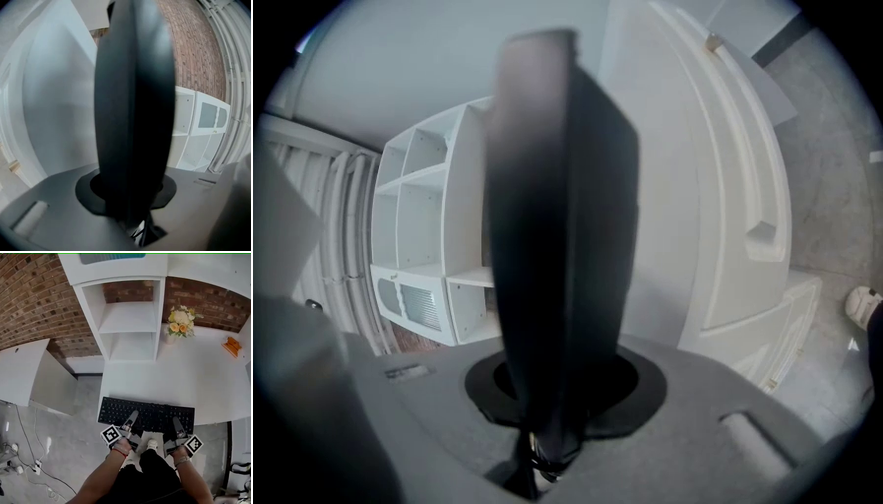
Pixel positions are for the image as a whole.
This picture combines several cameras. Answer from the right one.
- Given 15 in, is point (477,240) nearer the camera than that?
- no
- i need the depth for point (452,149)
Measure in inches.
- about 15.8 in
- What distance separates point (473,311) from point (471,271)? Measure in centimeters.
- about 18.7 cm
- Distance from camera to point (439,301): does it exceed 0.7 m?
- no
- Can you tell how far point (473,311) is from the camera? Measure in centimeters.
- about 57.3 cm
